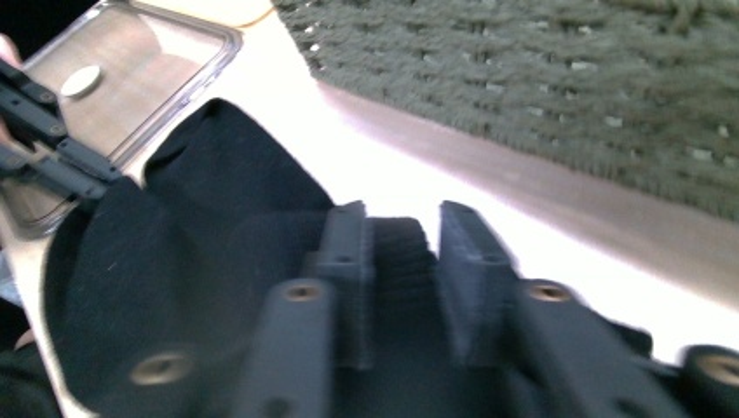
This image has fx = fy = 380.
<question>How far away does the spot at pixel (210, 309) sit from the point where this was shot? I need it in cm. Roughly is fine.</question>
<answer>15</answer>
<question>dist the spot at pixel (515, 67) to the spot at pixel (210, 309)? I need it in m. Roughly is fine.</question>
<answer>0.14</answer>
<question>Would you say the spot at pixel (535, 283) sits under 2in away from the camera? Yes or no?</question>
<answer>No</answer>
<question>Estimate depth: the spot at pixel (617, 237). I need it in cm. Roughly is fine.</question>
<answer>12</answer>
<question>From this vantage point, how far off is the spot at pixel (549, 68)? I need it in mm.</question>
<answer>115</answer>
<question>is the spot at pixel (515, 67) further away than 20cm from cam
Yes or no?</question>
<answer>No</answer>
